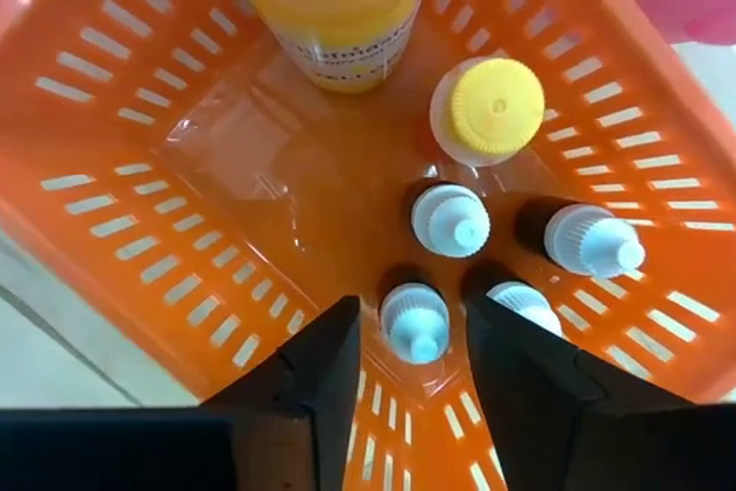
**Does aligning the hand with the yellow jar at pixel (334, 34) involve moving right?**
No

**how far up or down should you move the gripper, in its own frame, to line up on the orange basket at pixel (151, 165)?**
The gripper should go 32mm up.

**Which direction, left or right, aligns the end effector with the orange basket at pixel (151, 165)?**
Left, that's it.

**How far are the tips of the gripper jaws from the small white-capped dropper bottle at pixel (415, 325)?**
approx 6mm

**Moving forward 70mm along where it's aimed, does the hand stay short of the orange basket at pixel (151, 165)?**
No

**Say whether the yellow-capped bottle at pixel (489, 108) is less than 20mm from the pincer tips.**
No

